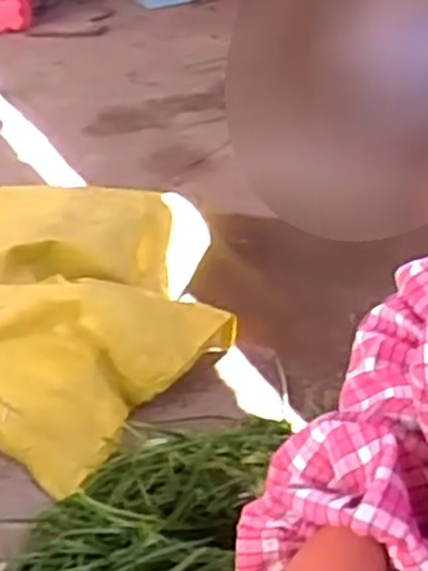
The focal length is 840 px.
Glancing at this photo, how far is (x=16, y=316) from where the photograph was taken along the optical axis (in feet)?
4.030

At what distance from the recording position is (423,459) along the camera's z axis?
1.190 feet

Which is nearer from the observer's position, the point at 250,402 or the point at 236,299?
the point at 250,402

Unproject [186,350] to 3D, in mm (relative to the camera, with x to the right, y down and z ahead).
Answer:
(-42, 97, 1258)

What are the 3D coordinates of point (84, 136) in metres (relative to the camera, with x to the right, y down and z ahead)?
(-0.335, -0.384, 2.157)

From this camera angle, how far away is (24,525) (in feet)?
3.428

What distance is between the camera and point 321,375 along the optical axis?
1308mm

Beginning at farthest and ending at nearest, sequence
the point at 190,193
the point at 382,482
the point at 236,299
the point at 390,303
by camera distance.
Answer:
the point at 190,193
the point at 236,299
the point at 390,303
the point at 382,482

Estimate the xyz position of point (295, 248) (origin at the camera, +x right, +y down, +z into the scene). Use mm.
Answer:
(159, -73, 1666)

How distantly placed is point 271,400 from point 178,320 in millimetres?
186

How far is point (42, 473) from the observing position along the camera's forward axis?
114.9cm

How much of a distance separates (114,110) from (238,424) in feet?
4.285

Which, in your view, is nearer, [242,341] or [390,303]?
[390,303]

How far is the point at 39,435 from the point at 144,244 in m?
0.408

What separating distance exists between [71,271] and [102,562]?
0.567m

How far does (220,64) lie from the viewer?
2.566 m

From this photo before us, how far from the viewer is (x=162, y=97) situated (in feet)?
7.671

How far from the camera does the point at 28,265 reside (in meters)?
1.334

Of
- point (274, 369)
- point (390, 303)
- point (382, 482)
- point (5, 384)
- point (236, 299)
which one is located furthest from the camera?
point (236, 299)

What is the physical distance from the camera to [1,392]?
1195 mm

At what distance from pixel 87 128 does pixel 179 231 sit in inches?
32.54

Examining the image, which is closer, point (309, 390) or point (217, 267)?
point (309, 390)

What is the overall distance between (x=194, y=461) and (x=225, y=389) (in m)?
0.304
